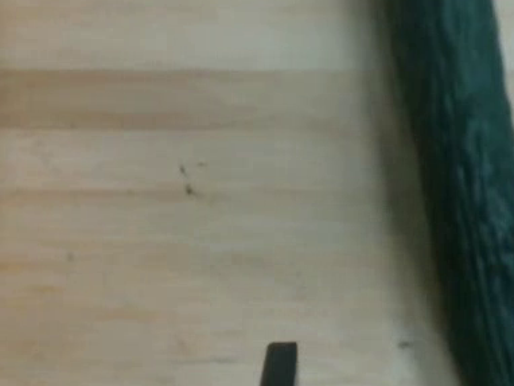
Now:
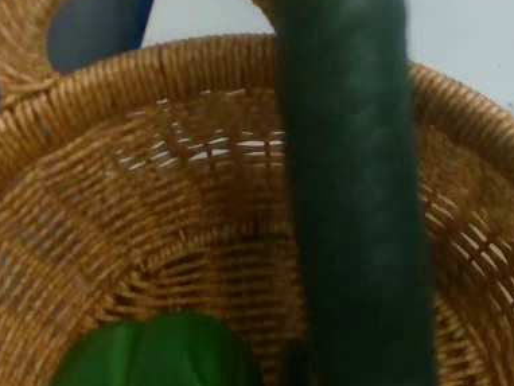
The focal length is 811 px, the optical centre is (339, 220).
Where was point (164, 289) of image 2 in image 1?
out of view
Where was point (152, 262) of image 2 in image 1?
out of view
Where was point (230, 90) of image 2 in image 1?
out of view
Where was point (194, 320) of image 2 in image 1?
out of view
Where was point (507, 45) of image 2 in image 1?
out of view
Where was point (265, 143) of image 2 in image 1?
out of view
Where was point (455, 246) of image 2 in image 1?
out of view
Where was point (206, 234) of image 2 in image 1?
out of view
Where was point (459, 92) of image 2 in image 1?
out of view
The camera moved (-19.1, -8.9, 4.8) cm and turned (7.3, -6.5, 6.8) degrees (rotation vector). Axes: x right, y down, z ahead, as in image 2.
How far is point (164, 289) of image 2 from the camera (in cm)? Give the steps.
Same point in image 1: out of view, so can't triangulate
Depth by eye: about 32.0 cm
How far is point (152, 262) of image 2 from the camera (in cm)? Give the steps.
Same point in image 1: out of view, so can't triangulate
Depth by eye: about 32.3 cm
